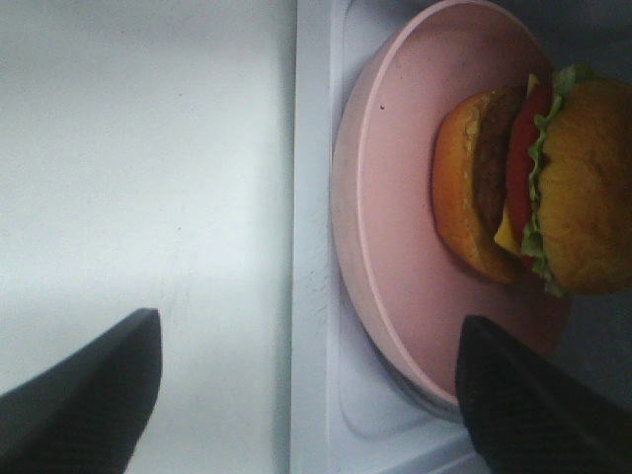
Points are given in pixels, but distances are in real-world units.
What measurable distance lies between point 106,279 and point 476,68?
0.22 m

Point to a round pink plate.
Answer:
(395, 257)

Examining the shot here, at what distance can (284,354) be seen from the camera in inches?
10.50

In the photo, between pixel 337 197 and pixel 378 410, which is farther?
pixel 378 410

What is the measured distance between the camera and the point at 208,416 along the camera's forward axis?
0.24 m

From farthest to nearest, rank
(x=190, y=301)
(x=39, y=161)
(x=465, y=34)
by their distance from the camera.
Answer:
(x=465, y=34)
(x=190, y=301)
(x=39, y=161)

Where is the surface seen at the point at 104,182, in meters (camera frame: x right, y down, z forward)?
(-0.089, -0.015, 0.210)

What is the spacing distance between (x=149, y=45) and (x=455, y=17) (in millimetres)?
150

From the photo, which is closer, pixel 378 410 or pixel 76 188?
pixel 76 188

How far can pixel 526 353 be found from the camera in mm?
103

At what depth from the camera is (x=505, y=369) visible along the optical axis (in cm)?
10.1

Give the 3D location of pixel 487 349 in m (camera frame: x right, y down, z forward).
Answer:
(0.037, 0.028, 0.108)

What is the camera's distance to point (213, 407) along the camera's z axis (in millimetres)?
241

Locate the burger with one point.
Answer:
(533, 189)

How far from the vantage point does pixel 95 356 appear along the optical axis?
0.288ft

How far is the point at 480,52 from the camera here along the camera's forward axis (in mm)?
281

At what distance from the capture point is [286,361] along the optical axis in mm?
268

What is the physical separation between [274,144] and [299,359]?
111 mm

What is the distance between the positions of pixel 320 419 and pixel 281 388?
2.58 inches
